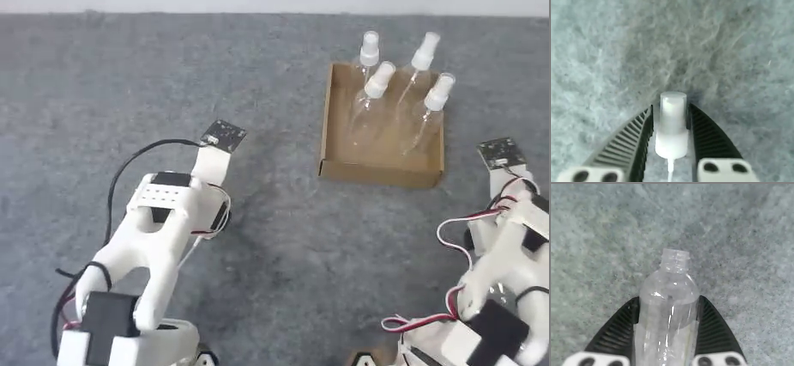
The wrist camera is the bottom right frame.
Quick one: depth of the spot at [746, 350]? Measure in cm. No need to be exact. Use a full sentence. In camera coordinates, the spot at [746, 350] has a depth of 17 centimeters.
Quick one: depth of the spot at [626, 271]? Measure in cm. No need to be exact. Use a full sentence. In camera coordinates, the spot at [626, 271] has a depth of 13 centimeters.
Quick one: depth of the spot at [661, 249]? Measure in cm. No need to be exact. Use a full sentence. In camera coordinates, the spot at [661, 249] has a depth of 13 centimeters.
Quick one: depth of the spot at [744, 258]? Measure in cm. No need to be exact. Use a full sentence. In camera coordinates, the spot at [744, 258] has a depth of 14 centimeters.
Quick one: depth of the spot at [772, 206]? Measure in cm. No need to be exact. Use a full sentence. In camera coordinates, the spot at [772, 206] has a depth of 13 centimeters.
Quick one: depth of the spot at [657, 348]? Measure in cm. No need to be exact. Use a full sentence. In camera coordinates, the spot at [657, 348] has a depth of 14 centimeters.
